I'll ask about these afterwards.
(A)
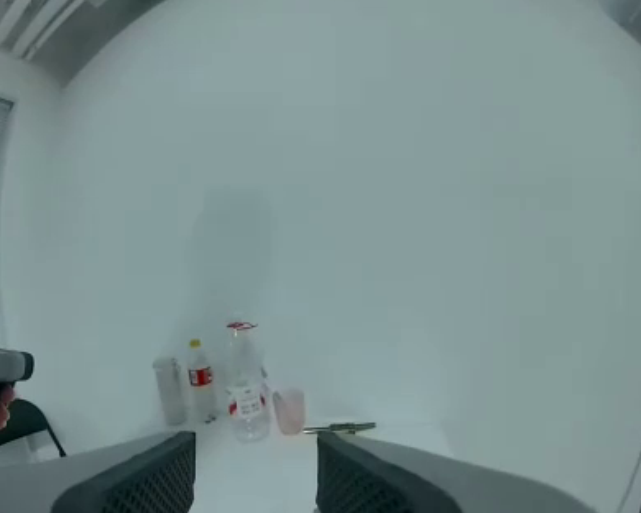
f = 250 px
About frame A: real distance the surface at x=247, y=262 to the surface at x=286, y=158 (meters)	0.292
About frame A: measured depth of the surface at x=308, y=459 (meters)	0.417
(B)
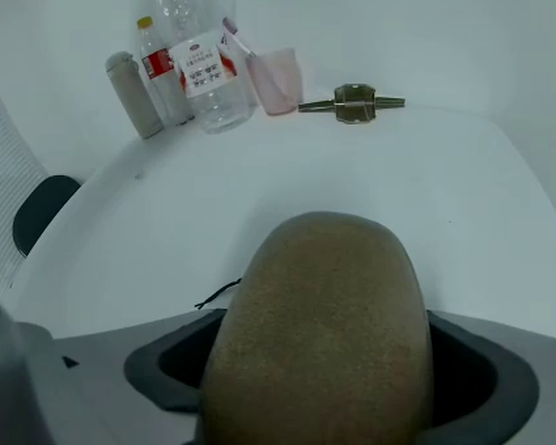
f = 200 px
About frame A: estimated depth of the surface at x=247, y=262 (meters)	0.639
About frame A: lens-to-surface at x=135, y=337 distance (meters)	0.617
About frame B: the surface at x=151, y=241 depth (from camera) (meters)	0.220
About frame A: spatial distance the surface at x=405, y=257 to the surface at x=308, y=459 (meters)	0.496
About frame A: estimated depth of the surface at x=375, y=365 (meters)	0.568
